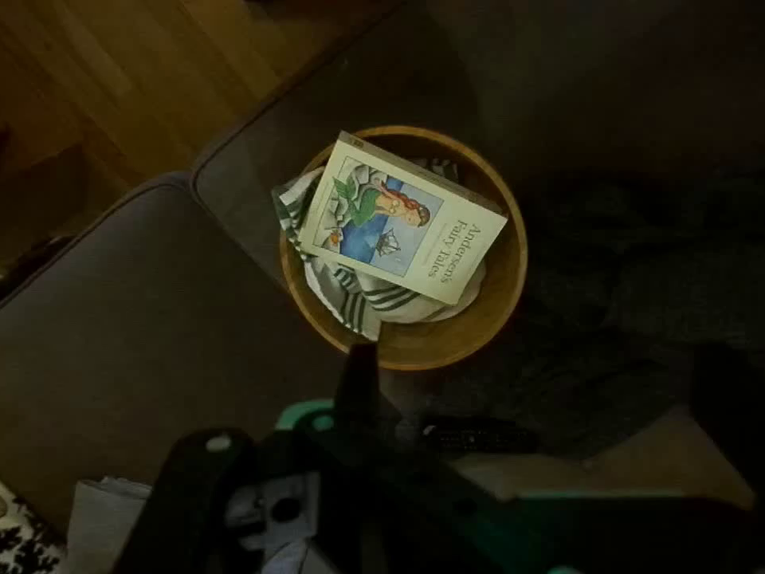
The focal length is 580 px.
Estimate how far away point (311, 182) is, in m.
0.62
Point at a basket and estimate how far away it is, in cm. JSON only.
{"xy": [519, 255], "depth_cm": 63.2}
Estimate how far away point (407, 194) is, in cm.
61.9
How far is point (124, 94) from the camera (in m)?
1.14
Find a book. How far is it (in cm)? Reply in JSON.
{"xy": [402, 219], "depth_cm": 63.5}
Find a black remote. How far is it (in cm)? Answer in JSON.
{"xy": [478, 437], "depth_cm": 87.1}
